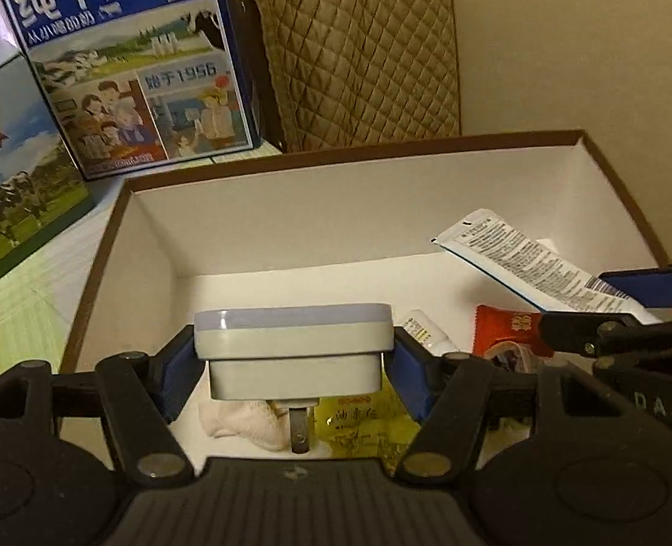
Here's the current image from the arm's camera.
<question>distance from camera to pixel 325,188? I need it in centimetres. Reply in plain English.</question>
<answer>About 31.6 cm from the camera.</answer>
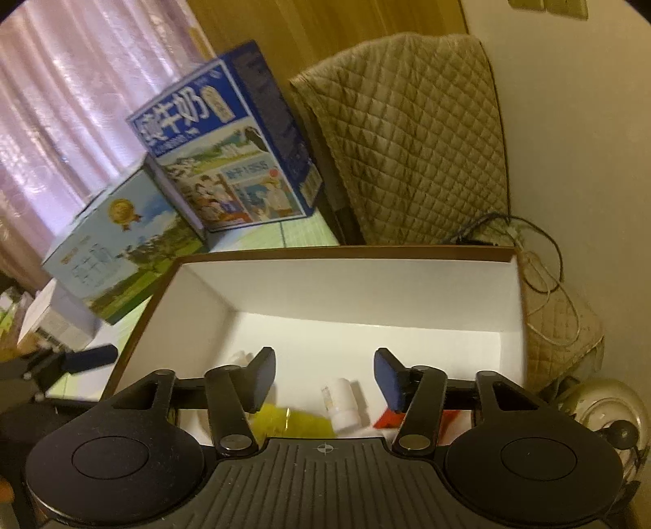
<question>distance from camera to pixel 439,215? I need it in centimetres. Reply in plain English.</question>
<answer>About 64.6 cm from the camera.</answer>
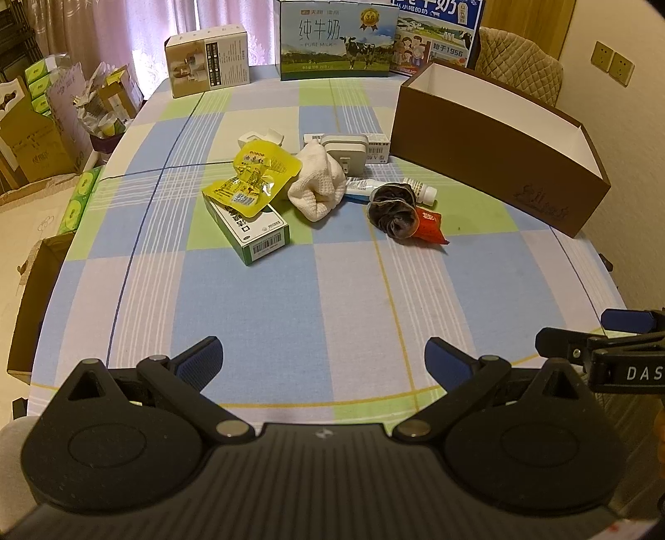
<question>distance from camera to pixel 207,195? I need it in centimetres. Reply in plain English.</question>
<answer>About 33.1 cm from the camera.</answer>
